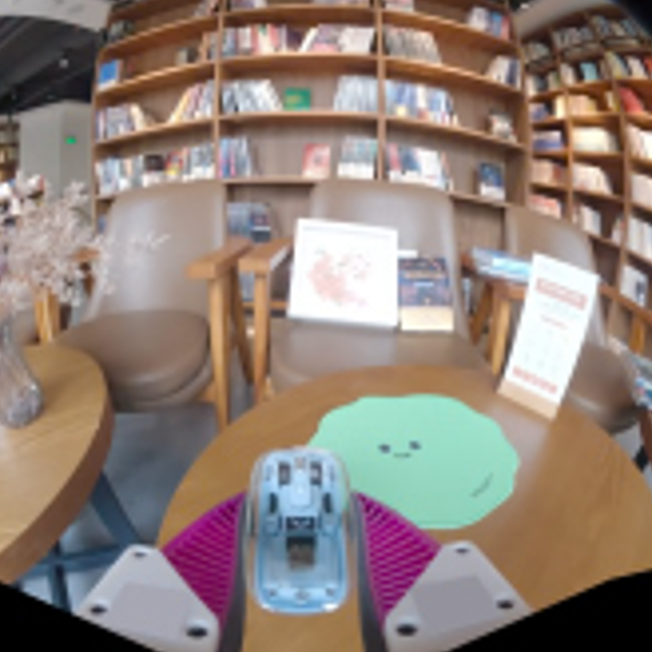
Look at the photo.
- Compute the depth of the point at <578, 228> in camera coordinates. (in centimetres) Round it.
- I'd estimate 102 cm.
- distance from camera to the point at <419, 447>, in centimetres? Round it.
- Roughly 37 cm.
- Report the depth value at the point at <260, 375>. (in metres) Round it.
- Roughly 0.88 m.
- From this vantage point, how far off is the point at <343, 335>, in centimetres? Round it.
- Close to 87 cm.
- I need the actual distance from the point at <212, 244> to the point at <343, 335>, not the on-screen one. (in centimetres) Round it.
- 50 cm or so.
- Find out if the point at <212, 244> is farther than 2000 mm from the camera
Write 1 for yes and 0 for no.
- 0
